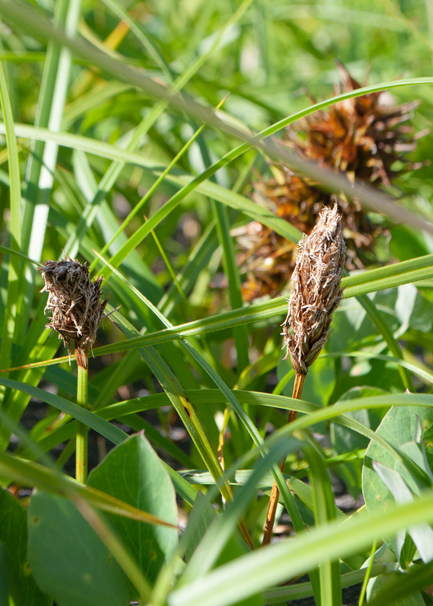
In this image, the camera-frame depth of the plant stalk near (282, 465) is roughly 15.5 cm.
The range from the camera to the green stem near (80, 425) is 15.7 cm.
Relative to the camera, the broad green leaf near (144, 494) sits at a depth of 13.7 cm.
